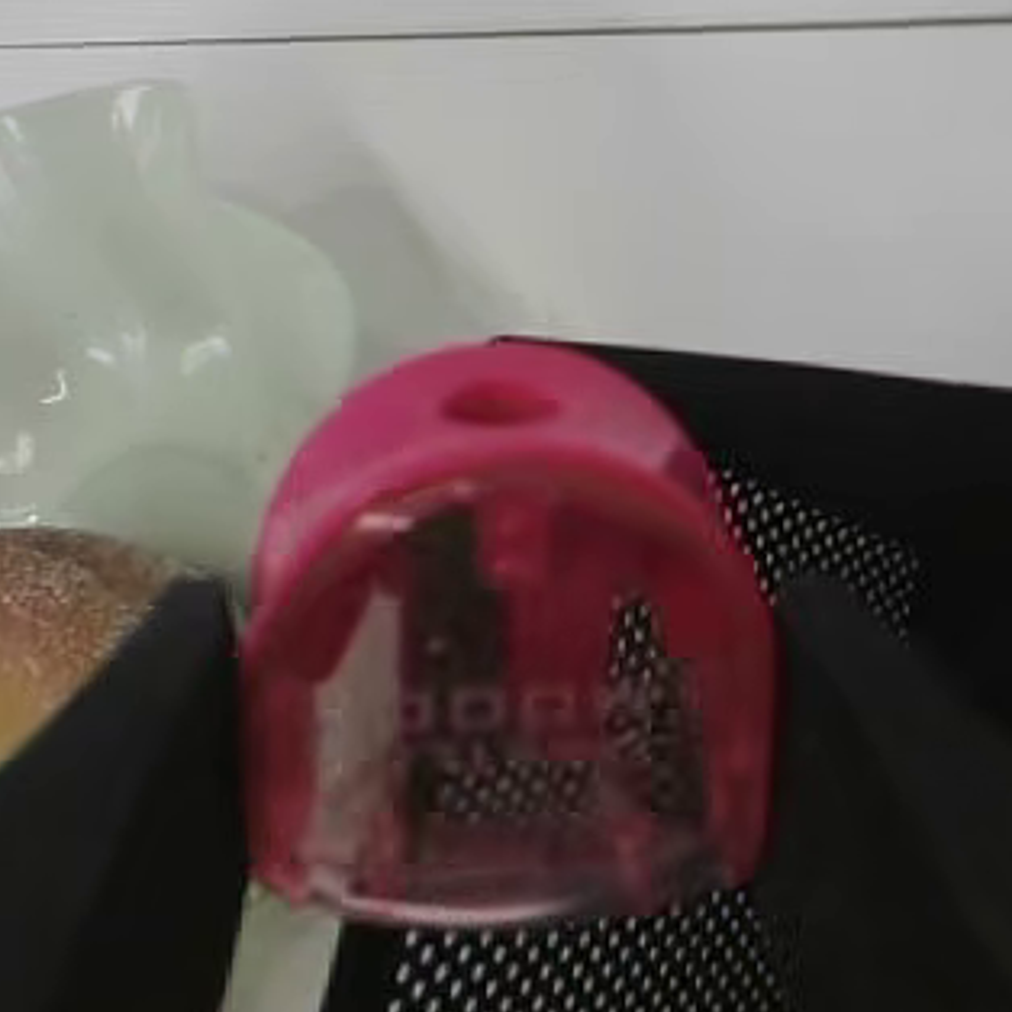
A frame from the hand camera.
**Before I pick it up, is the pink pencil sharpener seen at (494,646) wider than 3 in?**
No.

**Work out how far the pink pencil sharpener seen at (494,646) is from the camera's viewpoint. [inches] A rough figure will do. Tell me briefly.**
4 in from the camera.

